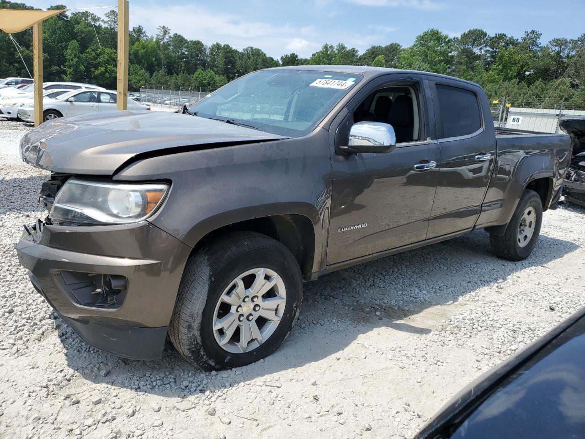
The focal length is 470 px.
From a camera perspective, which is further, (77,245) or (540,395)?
(77,245)

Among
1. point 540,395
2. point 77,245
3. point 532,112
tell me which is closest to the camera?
point 540,395

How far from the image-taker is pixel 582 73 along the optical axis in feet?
237

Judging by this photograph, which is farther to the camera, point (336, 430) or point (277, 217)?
point (277, 217)

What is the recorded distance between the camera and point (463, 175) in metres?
4.11

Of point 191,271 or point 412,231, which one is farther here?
point 412,231

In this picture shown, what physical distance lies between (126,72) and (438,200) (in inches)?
229

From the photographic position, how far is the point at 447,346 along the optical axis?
11.0ft

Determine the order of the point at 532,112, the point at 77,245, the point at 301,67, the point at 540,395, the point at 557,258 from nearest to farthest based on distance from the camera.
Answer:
the point at 540,395 < the point at 77,245 < the point at 301,67 < the point at 557,258 < the point at 532,112

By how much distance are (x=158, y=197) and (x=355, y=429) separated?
1.55 metres

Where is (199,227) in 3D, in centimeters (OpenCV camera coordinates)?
(-48, 4, 240)

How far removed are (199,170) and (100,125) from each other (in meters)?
0.86

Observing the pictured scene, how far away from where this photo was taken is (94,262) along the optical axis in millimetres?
2271

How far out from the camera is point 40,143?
2629 mm

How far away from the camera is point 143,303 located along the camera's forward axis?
2350 mm

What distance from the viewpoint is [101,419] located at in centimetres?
233

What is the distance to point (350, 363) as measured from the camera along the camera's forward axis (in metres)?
3.00

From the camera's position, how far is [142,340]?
2424 millimetres

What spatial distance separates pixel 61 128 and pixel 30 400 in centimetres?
156

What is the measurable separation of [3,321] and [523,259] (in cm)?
518

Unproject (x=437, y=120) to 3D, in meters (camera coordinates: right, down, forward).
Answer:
(1.21, -0.83, 3.92)

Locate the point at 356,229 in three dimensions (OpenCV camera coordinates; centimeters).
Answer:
(45, 7, 330)

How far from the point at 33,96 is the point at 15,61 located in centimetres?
7119
